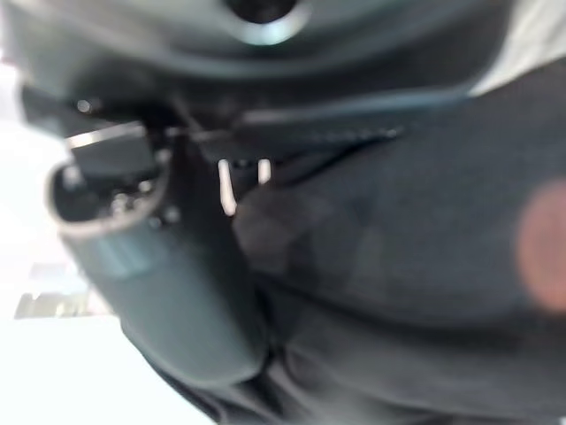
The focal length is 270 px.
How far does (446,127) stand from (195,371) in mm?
104

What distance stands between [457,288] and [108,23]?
9.7 cm

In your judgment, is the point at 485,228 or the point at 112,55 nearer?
the point at 112,55

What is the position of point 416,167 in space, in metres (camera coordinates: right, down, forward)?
(0.043, -0.017, 0.085)

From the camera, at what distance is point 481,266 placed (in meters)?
0.073

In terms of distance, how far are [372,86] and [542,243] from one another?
61mm

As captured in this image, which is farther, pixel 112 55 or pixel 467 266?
pixel 467 266

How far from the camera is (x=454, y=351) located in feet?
0.242

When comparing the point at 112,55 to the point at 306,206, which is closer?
the point at 112,55

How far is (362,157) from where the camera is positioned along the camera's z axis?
91 mm

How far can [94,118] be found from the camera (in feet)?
0.181

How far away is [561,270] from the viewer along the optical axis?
6.7 cm

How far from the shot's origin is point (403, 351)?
0.252 feet

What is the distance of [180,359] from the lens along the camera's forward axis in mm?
71

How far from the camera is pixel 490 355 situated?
0.071m

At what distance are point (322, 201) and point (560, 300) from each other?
0.067 m

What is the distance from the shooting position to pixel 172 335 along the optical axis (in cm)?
6.7

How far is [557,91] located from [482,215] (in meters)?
0.044

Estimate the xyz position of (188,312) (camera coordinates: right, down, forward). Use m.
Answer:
(-0.022, 0.022, 0.064)

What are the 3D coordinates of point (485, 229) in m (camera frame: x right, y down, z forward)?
(0.057, 0.002, 0.074)

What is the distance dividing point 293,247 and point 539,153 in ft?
0.248
